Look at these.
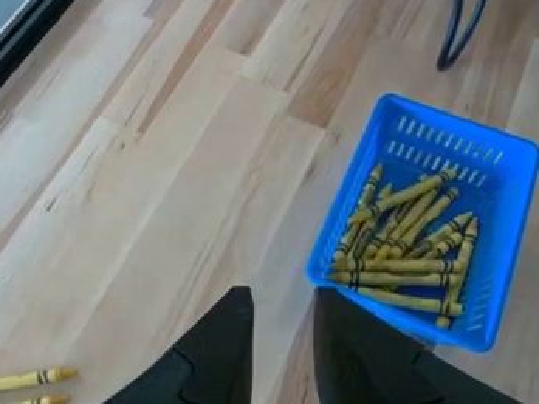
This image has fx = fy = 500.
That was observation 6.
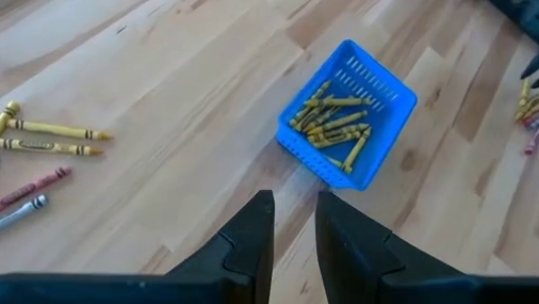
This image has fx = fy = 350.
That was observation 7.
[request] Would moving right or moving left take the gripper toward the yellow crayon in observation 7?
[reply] Left.
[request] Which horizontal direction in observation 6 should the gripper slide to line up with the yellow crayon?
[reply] Left.
